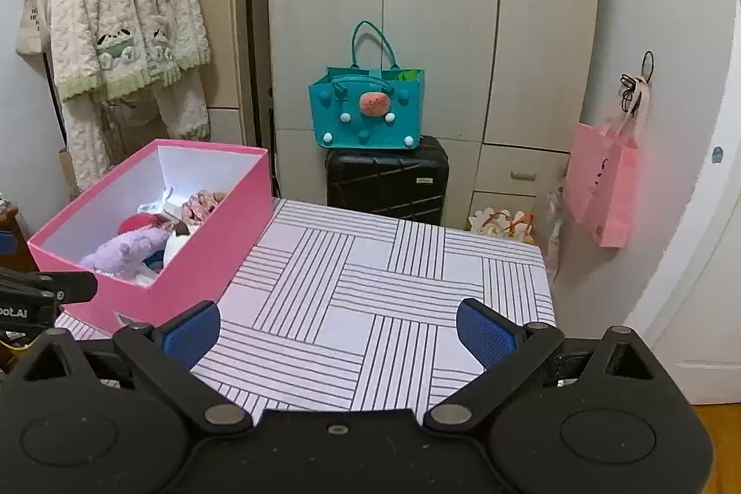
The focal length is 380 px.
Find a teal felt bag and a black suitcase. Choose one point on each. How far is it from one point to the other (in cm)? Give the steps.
Teal felt bag: pixel (366, 102), depth ≈ 93.5 cm
Black suitcase: pixel (387, 178), depth ≈ 103.9 cm
Gap across the image ≈ 19.2 cm
Depth gap = 103.9 − 93.5 = 10.4 cm
Straight-line distance = √(gap across the image² + depth gap²) = √(19.2² + 10.4²) = 21.8 cm
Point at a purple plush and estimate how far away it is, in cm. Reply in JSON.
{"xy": [130, 245], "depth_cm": 35.3}
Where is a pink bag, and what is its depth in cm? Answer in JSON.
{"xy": [605, 185], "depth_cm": 77.9}
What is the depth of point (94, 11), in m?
0.74
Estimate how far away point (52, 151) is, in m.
1.27
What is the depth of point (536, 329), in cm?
9.1
